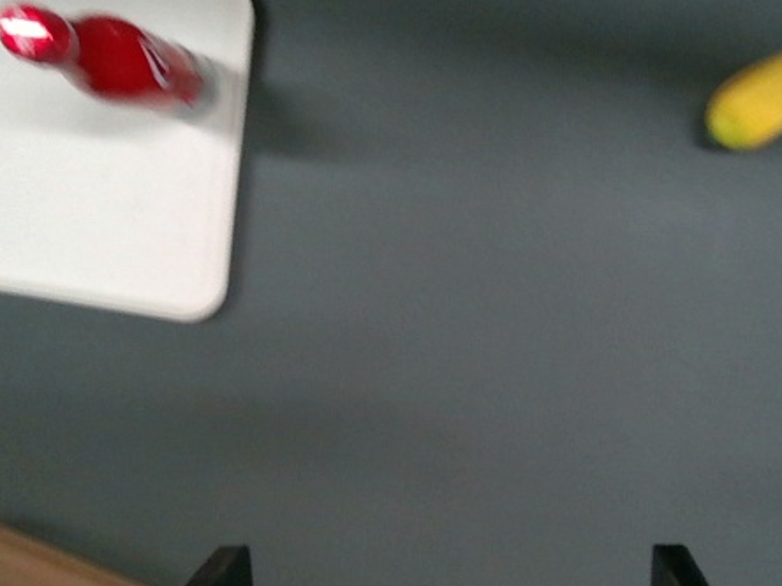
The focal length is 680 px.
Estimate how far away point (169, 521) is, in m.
0.580
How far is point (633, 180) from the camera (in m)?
0.544
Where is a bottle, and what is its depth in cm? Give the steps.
Location: (117, 60)
Endpoints: (86, 90), (120, 18)
Span in pixels = √((120 − 86)² + (90 − 18)²) = 80 px
Real span ≈ 4.6 cm
Depth = focal length × real span / span in pixels = 680 × 4.6 / 80 = 39.1 cm
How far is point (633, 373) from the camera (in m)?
0.573
